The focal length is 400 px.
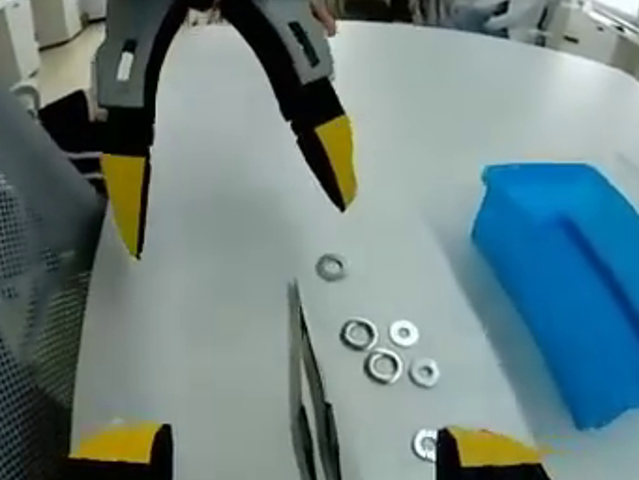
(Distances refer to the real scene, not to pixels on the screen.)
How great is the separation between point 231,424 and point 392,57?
0.52 m

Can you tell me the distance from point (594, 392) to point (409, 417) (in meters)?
0.10

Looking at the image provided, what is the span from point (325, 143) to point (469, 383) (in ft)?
0.47

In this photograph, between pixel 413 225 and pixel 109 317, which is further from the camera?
pixel 413 225

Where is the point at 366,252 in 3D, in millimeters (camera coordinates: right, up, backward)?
(29, -7, -245)

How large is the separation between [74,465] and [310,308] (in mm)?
154

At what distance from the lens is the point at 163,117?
0.36 metres

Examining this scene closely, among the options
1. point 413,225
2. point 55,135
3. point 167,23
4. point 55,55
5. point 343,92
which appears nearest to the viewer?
point 167,23

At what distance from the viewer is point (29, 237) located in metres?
0.21

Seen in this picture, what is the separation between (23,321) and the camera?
0.18 m

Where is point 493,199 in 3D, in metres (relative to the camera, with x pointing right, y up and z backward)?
(0.107, 0.025, -0.227)

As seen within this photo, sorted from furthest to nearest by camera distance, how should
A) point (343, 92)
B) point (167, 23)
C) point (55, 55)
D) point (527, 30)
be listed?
point (55, 55) > point (527, 30) > point (343, 92) > point (167, 23)

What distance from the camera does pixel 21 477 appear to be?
129 mm

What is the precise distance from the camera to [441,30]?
2.283ft

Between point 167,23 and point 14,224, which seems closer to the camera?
point 167,23

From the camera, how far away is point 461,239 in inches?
10.25

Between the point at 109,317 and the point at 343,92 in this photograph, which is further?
the point at 343,92

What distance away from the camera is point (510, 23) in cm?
181.3

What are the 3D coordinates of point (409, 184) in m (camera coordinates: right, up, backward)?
(0.070, 0.043, -0.299)

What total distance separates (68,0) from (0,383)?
168.02 inches

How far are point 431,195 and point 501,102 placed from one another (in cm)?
26.0

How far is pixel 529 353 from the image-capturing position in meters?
0.20

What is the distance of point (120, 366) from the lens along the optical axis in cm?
17.5
